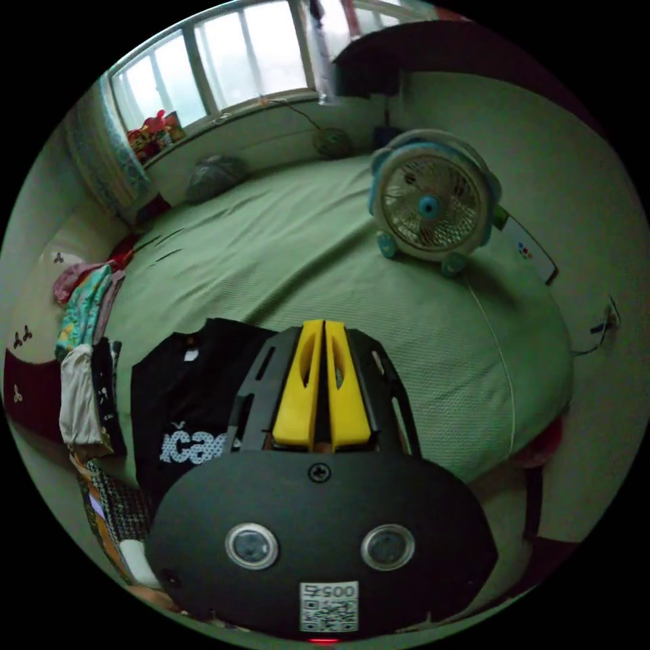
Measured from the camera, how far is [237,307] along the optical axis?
50.6 centimetres

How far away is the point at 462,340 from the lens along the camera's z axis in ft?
1.26

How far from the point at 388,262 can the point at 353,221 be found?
22.9 centimetres

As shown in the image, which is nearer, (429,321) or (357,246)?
(429,321)

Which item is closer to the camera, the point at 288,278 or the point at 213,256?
the point at 288,278

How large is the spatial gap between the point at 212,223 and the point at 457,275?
1123mm

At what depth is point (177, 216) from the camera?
0.99 meters

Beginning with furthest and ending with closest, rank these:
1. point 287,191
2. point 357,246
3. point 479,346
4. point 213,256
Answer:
point 287,191 > point 213,256 > point 357,246 > point 479,346

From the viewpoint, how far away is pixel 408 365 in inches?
15.09

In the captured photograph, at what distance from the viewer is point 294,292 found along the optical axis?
485 millimetres

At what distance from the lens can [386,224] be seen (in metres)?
0.47

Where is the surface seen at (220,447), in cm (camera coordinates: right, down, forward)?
(-25.0, 26.9, 34.9)

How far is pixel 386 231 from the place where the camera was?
0.48 m

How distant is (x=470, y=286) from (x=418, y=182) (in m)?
0.31

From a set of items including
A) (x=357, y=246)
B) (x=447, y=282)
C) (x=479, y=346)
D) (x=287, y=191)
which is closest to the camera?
(x=479, y=346)

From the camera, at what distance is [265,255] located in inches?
22.75

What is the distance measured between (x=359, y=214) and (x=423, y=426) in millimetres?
703

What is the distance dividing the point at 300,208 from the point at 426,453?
3.024 feet

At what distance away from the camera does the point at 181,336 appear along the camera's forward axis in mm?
473

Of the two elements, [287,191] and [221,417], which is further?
[287,191]

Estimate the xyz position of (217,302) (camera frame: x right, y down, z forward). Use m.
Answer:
(-0.338, -0.085, 0.522)

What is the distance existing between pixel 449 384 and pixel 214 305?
0.66 meters

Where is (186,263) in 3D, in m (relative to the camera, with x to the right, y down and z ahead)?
(-0.612, -0.288, 0.658)
